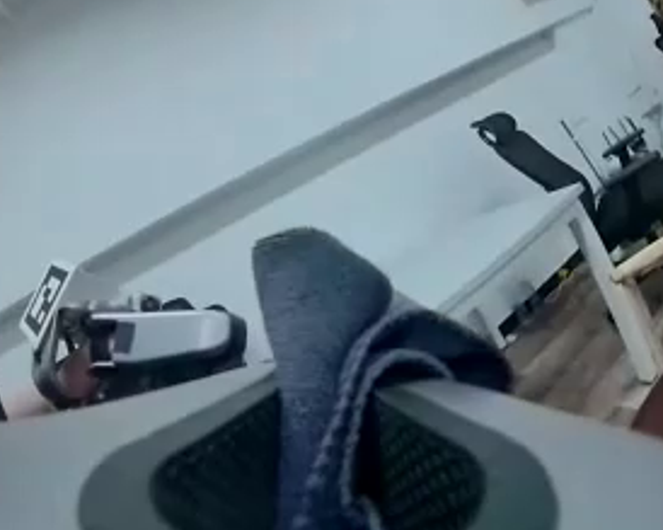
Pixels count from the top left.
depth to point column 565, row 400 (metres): 1.3
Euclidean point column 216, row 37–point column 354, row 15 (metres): 0.8
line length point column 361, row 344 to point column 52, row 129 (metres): 2.0
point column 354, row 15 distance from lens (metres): 1.8
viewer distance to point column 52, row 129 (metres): 1.4
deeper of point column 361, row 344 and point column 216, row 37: point column 216, row 37
